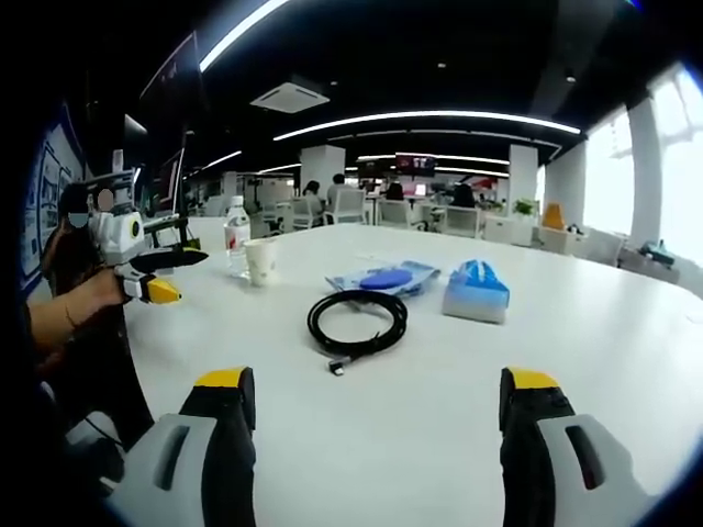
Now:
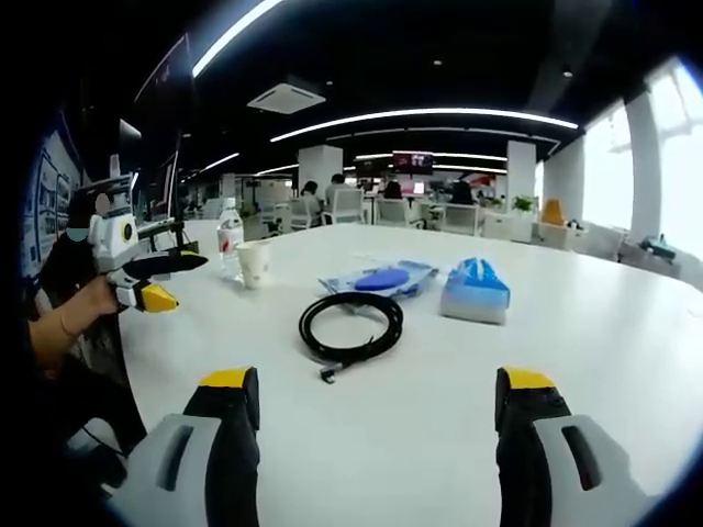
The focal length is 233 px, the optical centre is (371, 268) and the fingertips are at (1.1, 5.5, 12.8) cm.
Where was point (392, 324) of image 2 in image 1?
[397, 321]
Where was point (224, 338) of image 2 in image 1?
[232, 332]
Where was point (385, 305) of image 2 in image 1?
[389, 303]
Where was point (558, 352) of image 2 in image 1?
[556, 352]
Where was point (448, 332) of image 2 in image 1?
[451, 330]
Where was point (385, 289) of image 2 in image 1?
[388, 288]
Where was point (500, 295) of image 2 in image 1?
[500, 296]
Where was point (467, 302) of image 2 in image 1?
[468, 302]
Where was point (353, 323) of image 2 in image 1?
[359, 319]
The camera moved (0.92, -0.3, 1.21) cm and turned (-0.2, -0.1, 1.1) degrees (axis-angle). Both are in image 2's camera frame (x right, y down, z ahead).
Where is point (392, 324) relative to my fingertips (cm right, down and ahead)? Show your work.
Same point in image 1: (397, 321)
Lens distortion: small
Without the rotation = (397, 321) rotated by (0.2, 0.1, -1.1) degrees = (398, 320)
Shift in x = 398 − 392 = 6 px, too small to triangulate
Depth ≈ 27.5 cm
Right of the camera ≈ 2.5 cm
Down from the camera ≈ 6.8 cm
Offset = (right, down, depth) − fingertips = (2.5, 6.8, 27.5) − (1.1, 5.5, 12.8) = (1.4, 1.3, 14.7) cm
Between the fingers? no
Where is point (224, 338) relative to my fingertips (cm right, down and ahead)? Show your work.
Same point in image 1: (232, 332)
Lens distortion: too large to triangulate
Depth ≈ 25.9 cm
Right of the camera ≈ -19.9 cm
Down from the camera ≈ 9.5 cm
Offset = (right, down, depth) − fingertips = (-19.9, 9.5, 25.9) − (1.1, 5.5, 12.8) = (-21.0, 4.0, 13.1) cm
Between the fingers? no
